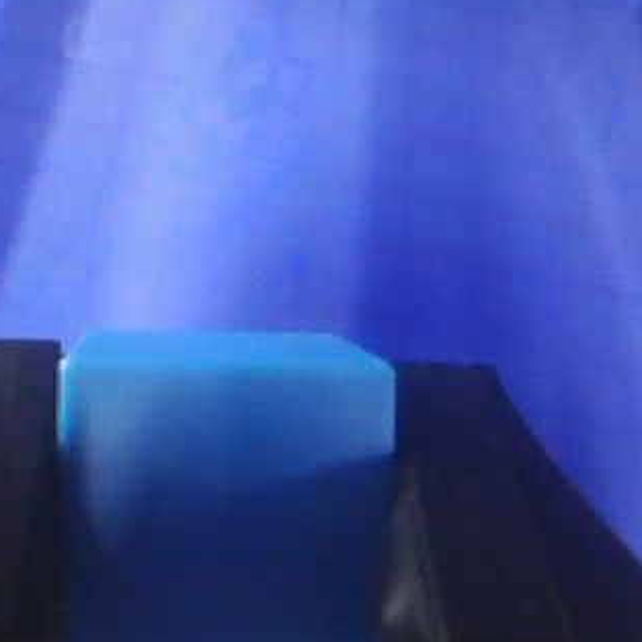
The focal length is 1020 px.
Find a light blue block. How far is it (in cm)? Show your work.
Pixel: (220, 478)
Opposite edges: (62, 517), (386, 522)
Apparent size = √((386 − 62)² + (522 − 517)²) = 324 px
Real size ≈ 3.1 cm
Distance = focal length × real size / apparent size = 1020 × 3.1 / 324 = 9.8 cm
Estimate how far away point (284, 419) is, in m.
0.097
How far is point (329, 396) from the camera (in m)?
0.097
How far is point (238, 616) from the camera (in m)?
0.099
